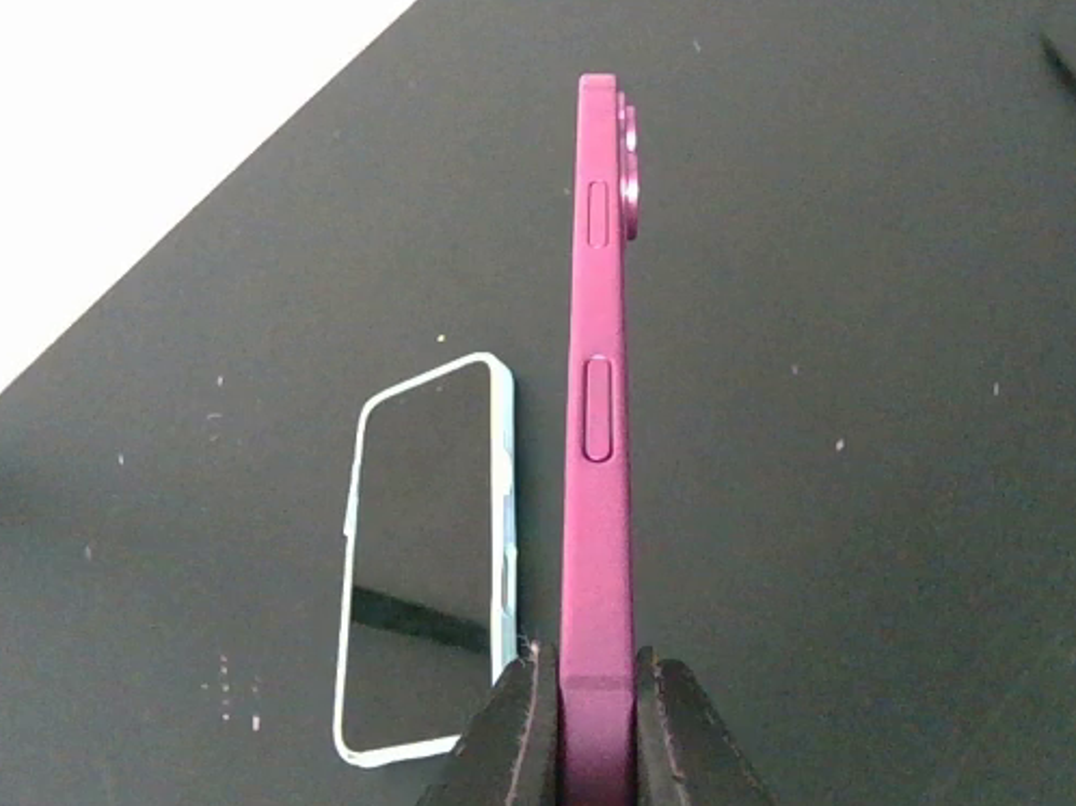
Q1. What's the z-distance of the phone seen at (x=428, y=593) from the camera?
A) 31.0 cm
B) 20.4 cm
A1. A)

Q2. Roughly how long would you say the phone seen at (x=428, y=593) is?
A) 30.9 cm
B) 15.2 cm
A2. B)

